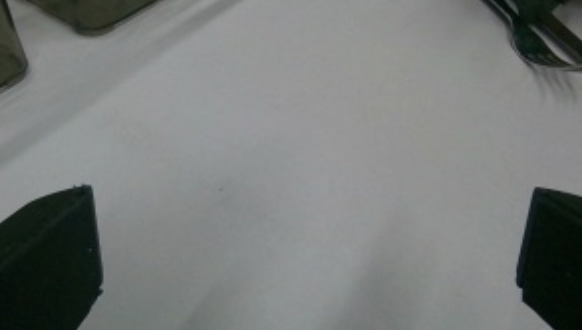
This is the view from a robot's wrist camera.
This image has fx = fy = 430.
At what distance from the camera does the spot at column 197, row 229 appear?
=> It's roughly 144 millimetres from the lens.
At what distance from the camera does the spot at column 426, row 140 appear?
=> It's roughly 191 millimetres from the lens.
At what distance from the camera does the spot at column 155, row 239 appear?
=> It's roughly 139 millimetres from the lens.
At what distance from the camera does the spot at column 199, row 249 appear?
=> It's roughly 139 millimetres from the lens.
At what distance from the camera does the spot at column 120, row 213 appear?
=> It's roughly 143 millimetres from the lens.
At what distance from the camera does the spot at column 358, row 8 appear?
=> It's roughly 252 millimetres from the lens.
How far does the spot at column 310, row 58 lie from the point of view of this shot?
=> Roughly 215 millimetres.
